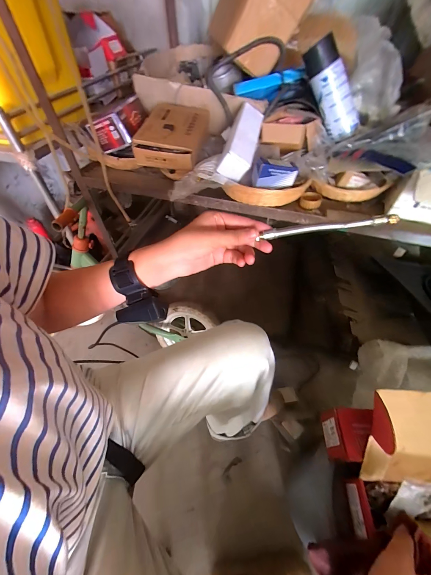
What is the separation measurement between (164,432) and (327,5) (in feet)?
4.46

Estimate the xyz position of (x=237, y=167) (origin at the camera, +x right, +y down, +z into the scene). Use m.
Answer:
(0.045, -0.246, 0.486)

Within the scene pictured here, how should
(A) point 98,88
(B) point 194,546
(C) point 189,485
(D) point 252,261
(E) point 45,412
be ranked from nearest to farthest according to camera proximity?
(E) point 45,412 → (D) point 252,261 → (B) point 194,546 → (C) point 189,485 → (A) point 98,88

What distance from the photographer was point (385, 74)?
1.732 ft

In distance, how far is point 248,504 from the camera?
2.159 ft

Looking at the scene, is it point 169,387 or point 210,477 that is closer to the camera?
point 169,387

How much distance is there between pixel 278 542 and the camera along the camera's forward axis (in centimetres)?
59.2

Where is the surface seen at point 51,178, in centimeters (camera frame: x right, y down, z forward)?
(-83.8, -55.3, 121.1)

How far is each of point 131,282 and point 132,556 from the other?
36.2cm

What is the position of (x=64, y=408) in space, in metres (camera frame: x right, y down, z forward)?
(-0.132, 0.106, 0.207)

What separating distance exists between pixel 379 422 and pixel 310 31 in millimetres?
900

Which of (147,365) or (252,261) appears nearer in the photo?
(252,261)

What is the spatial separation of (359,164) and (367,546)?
62.0 cm

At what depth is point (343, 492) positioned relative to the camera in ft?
1.29

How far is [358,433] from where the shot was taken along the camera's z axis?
1.252 ft

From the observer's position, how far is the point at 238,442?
0.76 meters

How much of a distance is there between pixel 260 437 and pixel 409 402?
1.812 ft

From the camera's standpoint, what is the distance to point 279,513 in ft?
2.07

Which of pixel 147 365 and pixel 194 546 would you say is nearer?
pixel 147 365

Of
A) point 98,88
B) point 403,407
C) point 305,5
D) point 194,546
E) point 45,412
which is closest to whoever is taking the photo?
point 45,412

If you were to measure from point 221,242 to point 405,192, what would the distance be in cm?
43.7

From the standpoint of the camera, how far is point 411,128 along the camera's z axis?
46.4cm

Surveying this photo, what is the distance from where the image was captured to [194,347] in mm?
405
